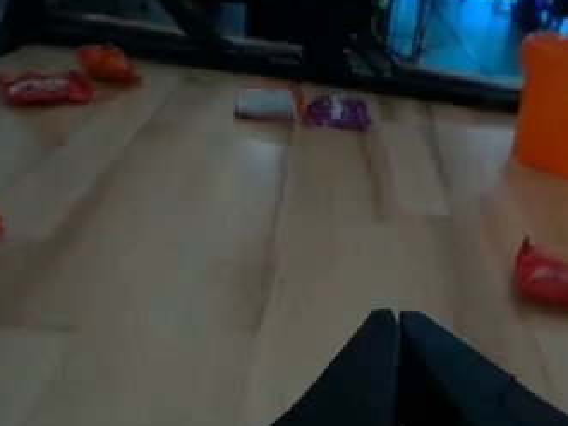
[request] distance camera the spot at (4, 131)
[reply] 49.2 cm.
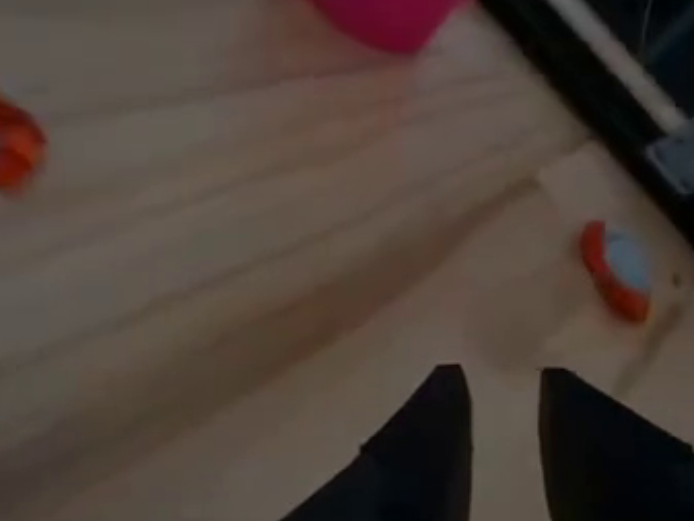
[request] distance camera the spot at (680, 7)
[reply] 278.3 cm.
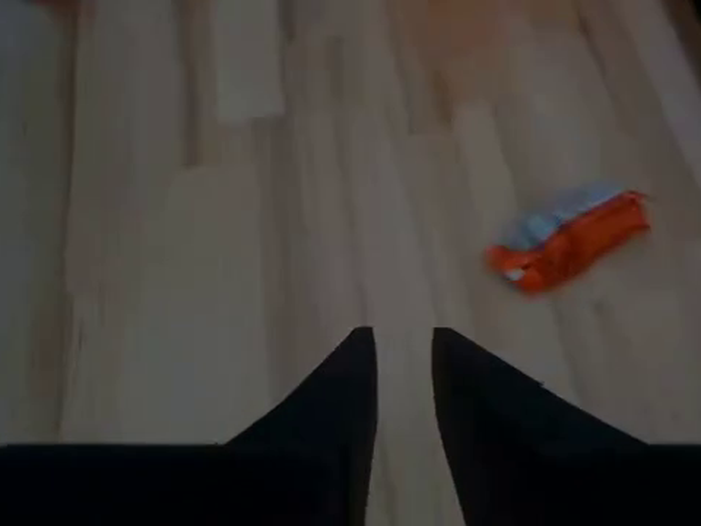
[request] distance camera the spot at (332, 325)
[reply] 24.8 cm.
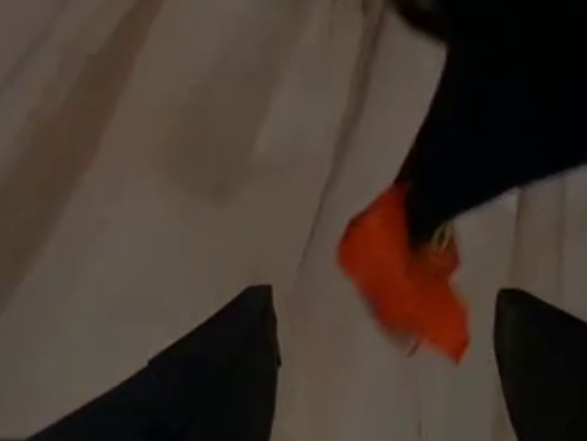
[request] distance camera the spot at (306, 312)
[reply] 31.2 cm.
